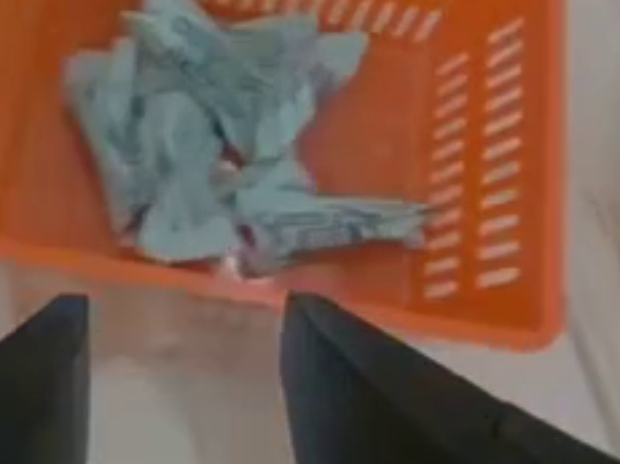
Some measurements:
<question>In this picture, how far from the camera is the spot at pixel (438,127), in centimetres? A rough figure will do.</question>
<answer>28</answer>
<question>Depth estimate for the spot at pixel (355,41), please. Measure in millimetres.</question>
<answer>275</answer>
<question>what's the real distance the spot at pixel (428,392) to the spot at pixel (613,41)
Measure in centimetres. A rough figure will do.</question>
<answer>26</answer>
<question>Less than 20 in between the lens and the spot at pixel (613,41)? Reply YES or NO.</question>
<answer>YES</answer>
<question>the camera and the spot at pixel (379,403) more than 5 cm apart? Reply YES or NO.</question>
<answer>YES</answer>
